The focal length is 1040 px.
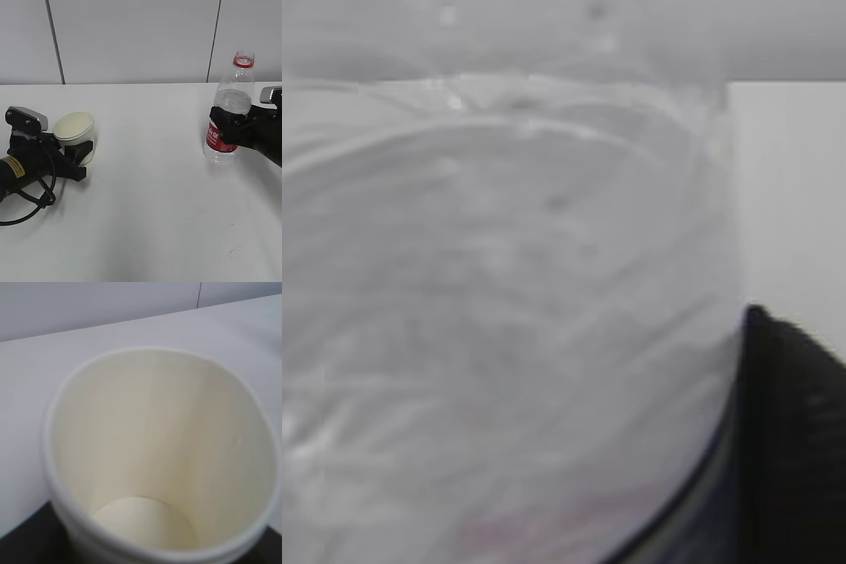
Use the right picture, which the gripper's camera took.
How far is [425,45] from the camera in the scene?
1.225 feet

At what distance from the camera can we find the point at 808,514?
0.338 feet

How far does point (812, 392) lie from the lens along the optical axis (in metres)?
0.102

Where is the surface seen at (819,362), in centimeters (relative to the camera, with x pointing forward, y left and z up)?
(10.5, -2.4, -0.8)

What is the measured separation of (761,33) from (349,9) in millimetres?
158

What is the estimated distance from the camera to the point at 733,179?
33.9 cm

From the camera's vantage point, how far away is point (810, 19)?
394 millimetres

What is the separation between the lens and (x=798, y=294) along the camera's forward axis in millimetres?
291

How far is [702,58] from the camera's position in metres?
0.390

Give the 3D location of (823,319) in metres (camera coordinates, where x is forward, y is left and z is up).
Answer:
(0.283, -0.067, -0.009)

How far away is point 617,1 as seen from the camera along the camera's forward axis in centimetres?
37.8

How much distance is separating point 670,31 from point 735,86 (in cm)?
3.2

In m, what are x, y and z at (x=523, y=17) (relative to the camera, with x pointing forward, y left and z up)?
(0.373, 0.014, 0.096)

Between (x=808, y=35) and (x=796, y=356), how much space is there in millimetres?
317

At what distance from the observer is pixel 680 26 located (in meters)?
0.386
